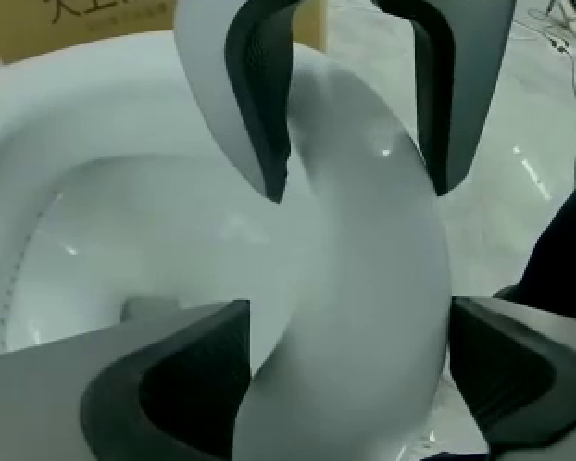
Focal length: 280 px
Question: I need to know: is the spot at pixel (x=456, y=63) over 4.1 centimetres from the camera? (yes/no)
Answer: yes

